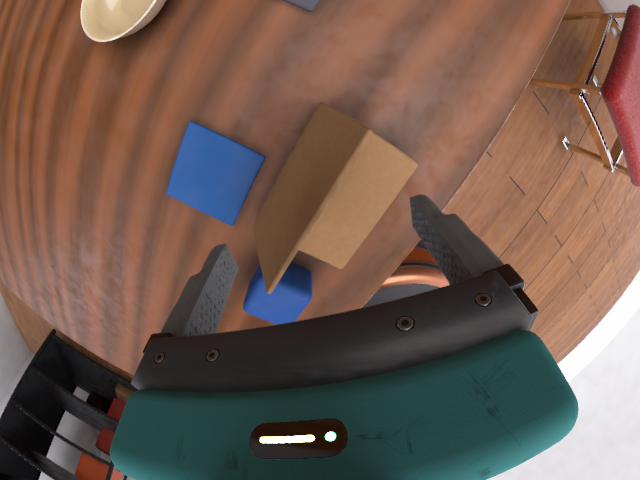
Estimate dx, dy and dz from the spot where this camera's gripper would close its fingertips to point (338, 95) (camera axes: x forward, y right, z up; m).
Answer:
(0.055, 0.017, 0.124)

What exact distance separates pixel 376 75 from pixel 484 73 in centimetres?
11.5

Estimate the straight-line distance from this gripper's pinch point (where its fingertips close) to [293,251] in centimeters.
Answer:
2.4

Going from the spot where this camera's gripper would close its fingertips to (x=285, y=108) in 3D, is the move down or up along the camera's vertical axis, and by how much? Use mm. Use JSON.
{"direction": "up", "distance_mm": 113}

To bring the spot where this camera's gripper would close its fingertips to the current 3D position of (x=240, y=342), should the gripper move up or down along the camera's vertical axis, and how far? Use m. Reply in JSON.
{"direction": "down", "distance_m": 0.031}

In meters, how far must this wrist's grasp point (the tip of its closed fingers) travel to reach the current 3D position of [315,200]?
0.021

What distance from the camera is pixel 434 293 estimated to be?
6.2 cm

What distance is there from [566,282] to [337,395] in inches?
93.26

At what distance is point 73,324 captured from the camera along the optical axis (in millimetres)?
377

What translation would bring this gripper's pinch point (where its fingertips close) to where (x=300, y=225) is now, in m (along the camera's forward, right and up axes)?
(0.012, -0.011, 0.006)

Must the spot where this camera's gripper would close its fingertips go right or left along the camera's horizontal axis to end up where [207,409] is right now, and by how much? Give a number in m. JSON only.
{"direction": "left", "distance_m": 0.024}

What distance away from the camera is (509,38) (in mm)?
164

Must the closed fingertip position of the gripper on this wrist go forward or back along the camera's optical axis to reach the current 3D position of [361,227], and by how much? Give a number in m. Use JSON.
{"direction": "forward", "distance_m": 0.091}

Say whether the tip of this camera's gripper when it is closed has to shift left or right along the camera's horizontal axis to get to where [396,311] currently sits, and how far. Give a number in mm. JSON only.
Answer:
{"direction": "right", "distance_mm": 20}

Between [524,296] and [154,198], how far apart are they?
31.6 cm

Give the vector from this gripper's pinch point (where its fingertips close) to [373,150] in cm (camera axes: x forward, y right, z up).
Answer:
(5.4, 4.5, 7.1)

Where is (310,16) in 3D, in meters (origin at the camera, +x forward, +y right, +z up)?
(0.169, -0.008, 0.191)

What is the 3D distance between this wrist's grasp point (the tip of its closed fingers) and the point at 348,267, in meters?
0.156

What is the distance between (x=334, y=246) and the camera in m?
0.253

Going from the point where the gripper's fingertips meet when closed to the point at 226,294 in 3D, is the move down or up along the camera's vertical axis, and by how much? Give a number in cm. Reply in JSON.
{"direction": "down", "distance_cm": 3.3}
